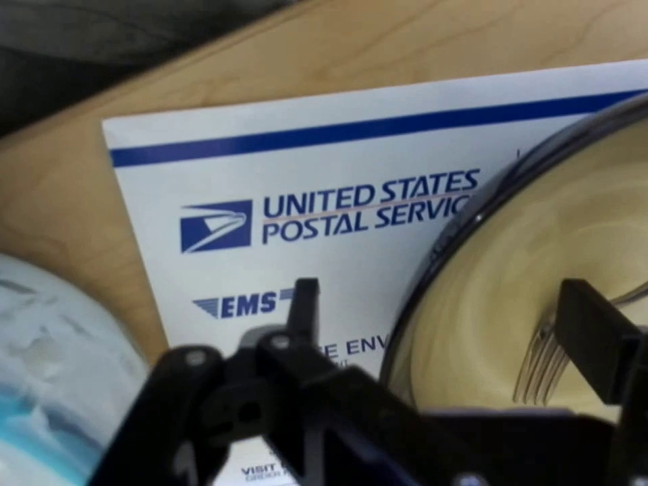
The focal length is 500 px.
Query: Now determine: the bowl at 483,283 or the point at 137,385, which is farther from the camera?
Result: The bowl at 483,283
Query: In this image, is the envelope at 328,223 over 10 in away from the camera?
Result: No
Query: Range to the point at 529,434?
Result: 3.5 in
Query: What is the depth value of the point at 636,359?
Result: 4.2 in
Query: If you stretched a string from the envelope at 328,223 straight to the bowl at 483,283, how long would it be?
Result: 2.8 in
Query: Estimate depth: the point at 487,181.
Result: 7.2 in
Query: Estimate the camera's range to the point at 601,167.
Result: 7.1 in
